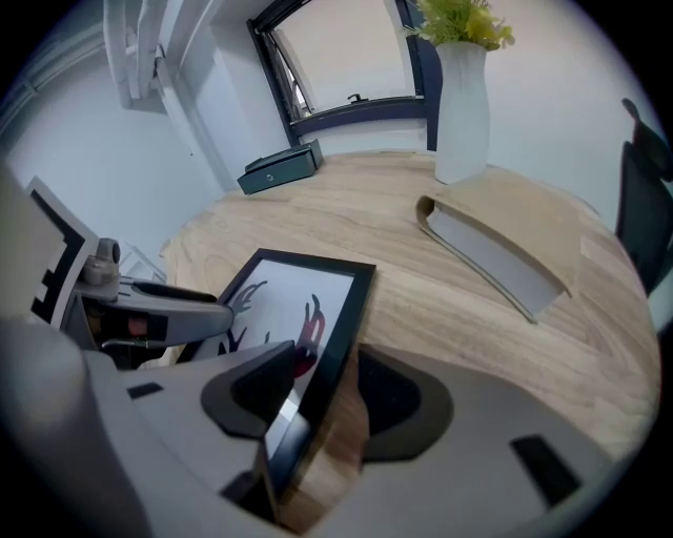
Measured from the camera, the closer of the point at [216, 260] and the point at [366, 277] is the point at [366, 277].
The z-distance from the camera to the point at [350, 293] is 12.7 centimetres.
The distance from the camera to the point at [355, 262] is 14.7 centimetres.
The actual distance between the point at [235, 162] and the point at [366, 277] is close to 150.0 centimetres.
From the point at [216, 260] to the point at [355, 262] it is 24.2 centimetres.
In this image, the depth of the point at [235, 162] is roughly 104.0 centimetres.
